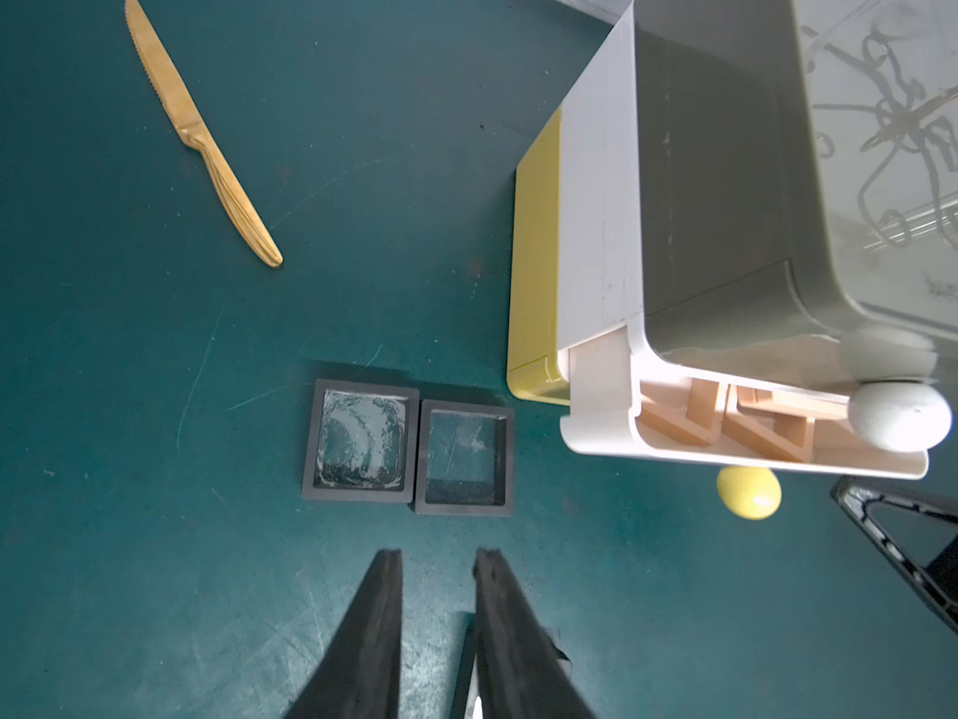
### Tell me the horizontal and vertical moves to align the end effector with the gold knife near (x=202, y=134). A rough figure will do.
17 cm left and 9 cm up

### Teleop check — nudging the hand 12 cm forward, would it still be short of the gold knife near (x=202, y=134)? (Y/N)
Y

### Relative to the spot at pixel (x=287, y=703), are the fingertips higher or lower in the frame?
higher

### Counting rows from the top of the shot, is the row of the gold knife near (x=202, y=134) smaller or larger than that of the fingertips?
smaller

